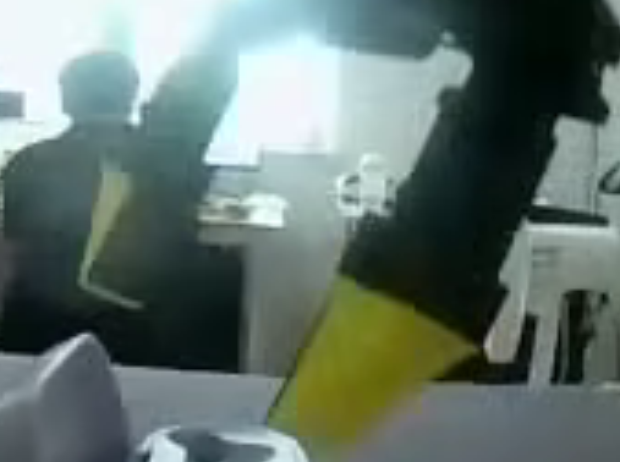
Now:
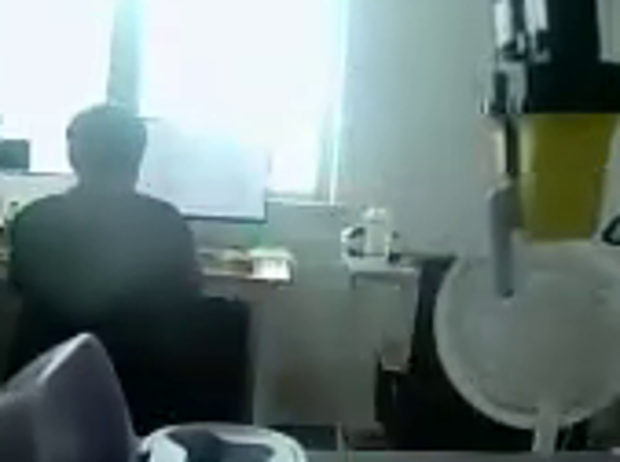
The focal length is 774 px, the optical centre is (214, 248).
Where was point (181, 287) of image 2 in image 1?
[177, 234]
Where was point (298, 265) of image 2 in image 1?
[293, 212]
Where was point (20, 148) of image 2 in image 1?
[13, 99]
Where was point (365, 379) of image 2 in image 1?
hidden
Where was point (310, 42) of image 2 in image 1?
out of view
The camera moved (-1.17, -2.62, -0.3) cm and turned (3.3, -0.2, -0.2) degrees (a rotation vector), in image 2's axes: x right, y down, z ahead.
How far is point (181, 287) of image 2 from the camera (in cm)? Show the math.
In image 1: (177, 234)
Lens distortion: small
Corrected for the turn = (177, 234) rotated by (-3.3, 0.2, 0.2) degrees = (180, 278)
Disparity in y = 278 − 287 = -9 px, too small to triangulate
Depth by eye ≈ 174.5 cm
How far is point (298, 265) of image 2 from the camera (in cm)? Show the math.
In image 1: (293, 212)
Lens distortion: small
Corrected for the turn = (293, 212) rotated by (-3.3, 0.2, 0.2) degrees = (296, 257)
Disparity in y = 257 − 265 = -8 px, too small to triangulate
Depth by eye ≈ 273.5 cm
